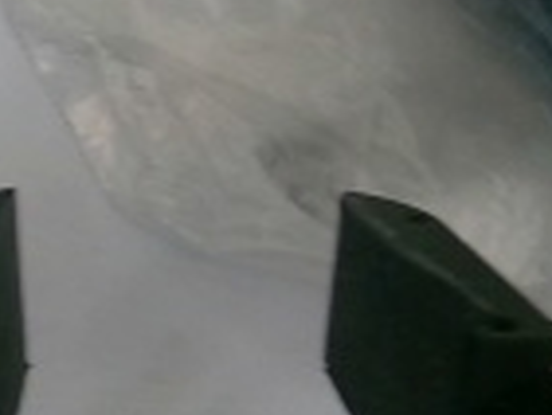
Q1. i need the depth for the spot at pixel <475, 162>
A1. approximately 20.1cm

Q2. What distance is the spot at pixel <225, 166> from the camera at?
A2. approximately 19.8cm

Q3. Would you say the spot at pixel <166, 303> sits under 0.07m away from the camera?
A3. no

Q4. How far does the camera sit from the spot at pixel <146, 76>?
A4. approximately 21.2cm

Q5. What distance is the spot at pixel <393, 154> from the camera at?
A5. approximately 20.3cm

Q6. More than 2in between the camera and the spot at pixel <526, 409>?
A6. yes

